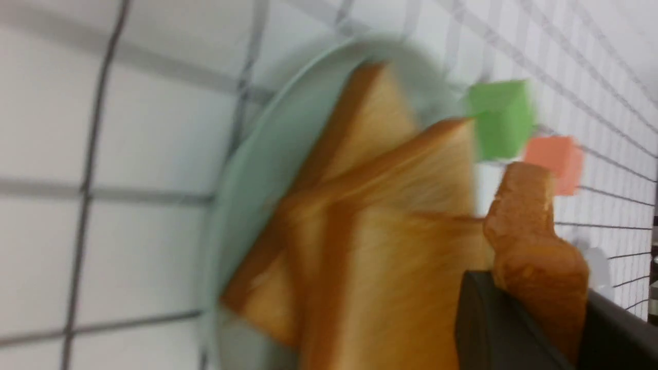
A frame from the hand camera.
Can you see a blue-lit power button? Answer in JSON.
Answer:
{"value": false}
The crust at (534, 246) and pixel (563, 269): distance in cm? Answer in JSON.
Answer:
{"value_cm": 0.6}
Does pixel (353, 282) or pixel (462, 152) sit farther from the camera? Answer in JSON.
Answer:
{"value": "pixel (462, 152)"}
